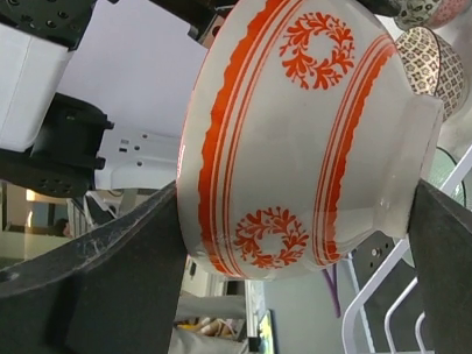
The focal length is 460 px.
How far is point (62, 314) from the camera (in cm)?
6.4
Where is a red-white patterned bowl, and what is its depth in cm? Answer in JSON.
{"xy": [311, 137], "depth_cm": 12.1}
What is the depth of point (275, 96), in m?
0.12
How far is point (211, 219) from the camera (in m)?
0.12
